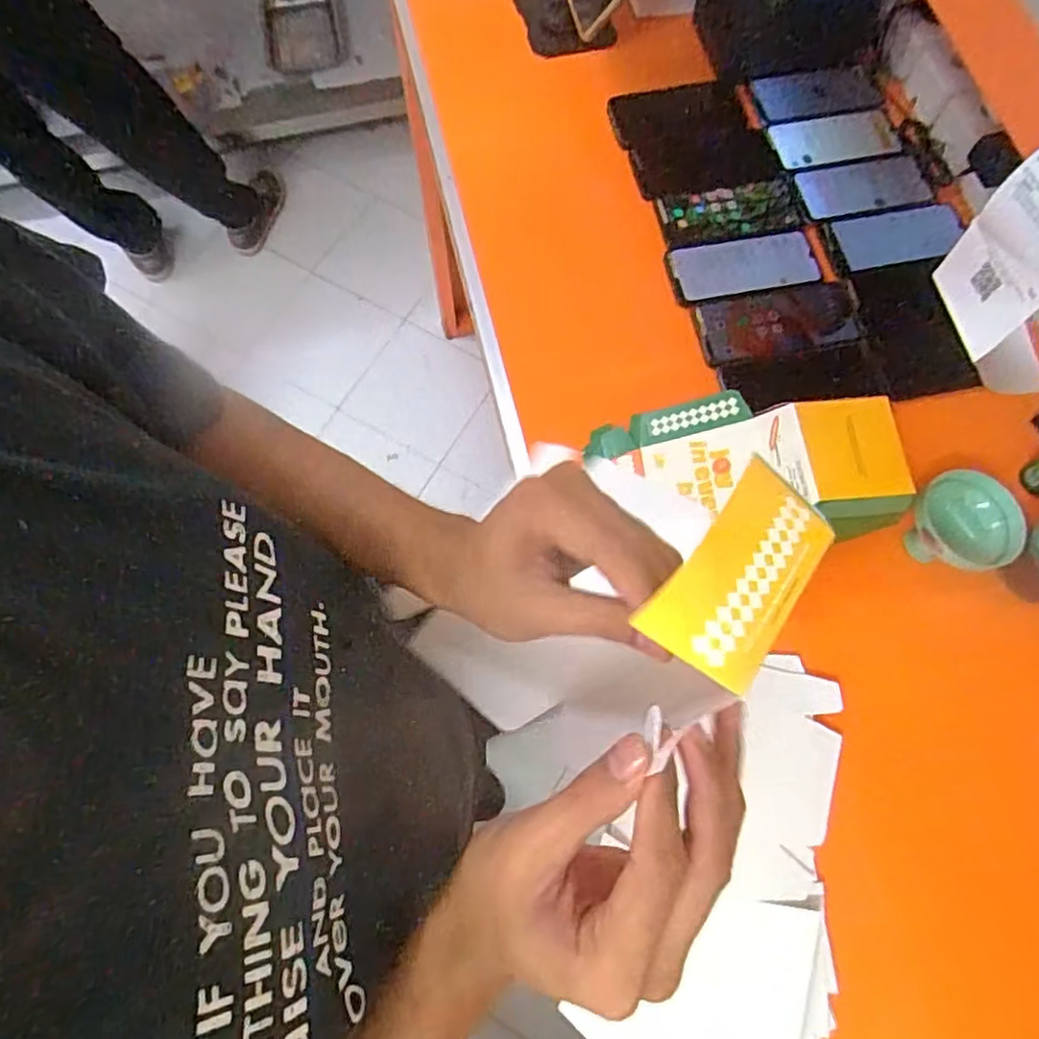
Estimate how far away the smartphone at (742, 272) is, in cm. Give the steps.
Edges: (671, 279), (815, 258)
Physical size across the view ≈ 16.1 cm
Apparent size = √((815 − 671)² + (279 − 258)²) = 146 px
Focal length ≈ 670 px
Depth = focal length × physical size / apparent size = 670 × 16.1 / 146 = 73.9 cm
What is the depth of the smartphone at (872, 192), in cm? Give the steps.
Edges: (801, 199), (924, 179)
Physical size across the view ≈ 14.5 cm
Apparent size = √((924 − 801)² + (199 − 179)²) = 125 px
Depth = focal length × physical size / apparent size = 670 × 14.5 / 125 = 77.7 cm
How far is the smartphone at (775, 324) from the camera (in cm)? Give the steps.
Edges: (698, 339), (855, 308)
Physical size across the view ≈ 17.4 cm
Apparent size = √((855 − 698)² + (339 − 308)²) = 160 px
Depth = focal length × physical size / apparent size = 670 × 17.4 / 160 = 72.9 cm
